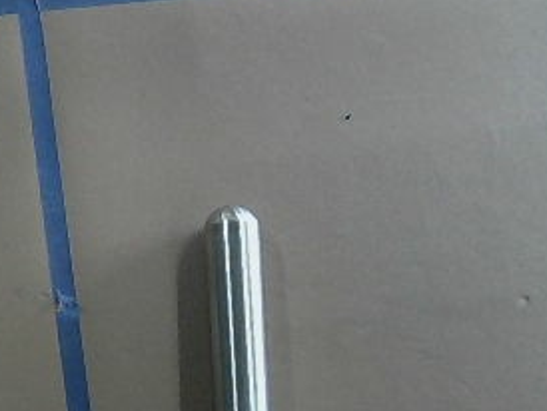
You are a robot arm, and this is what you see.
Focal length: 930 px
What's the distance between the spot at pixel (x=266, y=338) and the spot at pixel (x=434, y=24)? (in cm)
It comes to 16.5 cm.
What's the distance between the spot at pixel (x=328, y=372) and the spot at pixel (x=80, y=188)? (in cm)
It comes to 13.6 cm.
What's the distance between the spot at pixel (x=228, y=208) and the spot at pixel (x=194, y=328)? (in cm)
It comes to 5.4 cm.
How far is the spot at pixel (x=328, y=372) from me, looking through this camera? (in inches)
That's 16.3 in.
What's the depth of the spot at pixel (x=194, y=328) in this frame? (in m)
Close to 0.403 m.
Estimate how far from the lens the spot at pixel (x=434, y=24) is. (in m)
Looks like 0.451 m.
